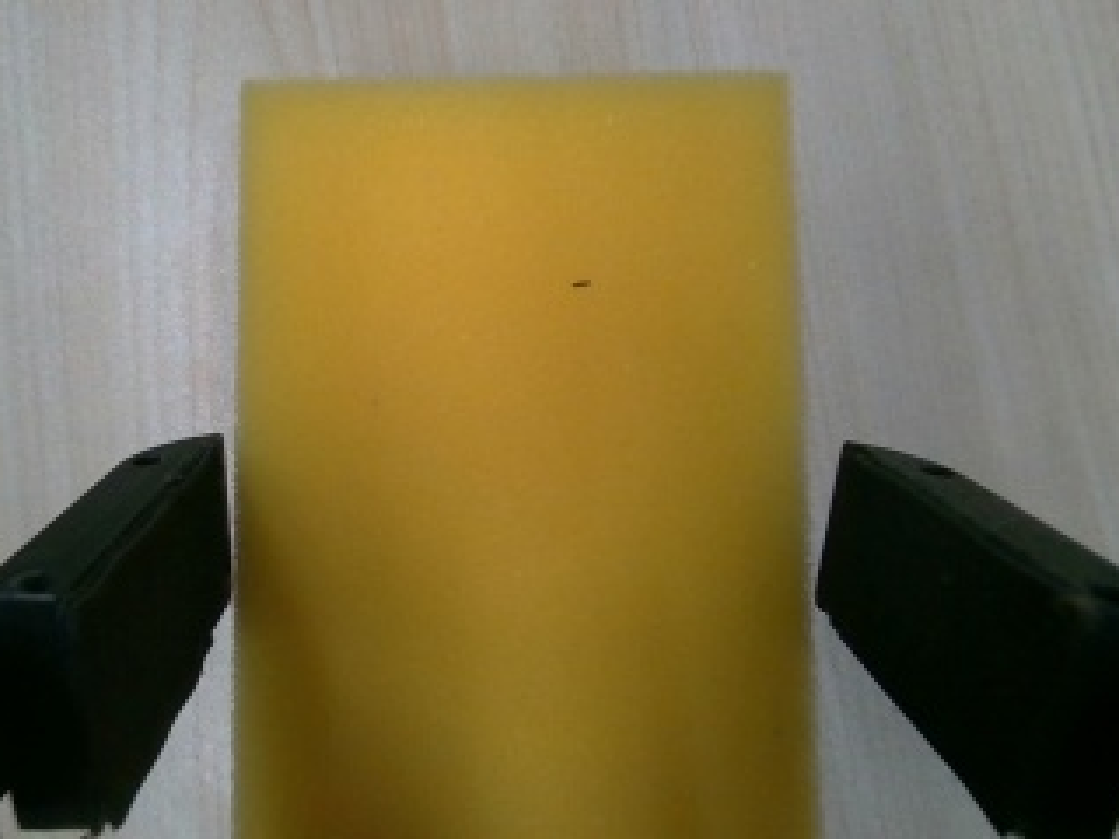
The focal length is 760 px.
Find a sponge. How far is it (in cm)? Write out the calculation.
Pixel: (519, 658)
Opposite edges: (239, 456), (799, 456)
Span in the image = 799 - 239 = 560 px
Physical span ≈ 6.3 cm
Distance from the camera = focal length × physical span / span in the image = 760 × 6.3 / 560 = 8.6 cm
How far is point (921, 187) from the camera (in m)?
0.127
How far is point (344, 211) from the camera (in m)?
0.093
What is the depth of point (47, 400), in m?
0.129
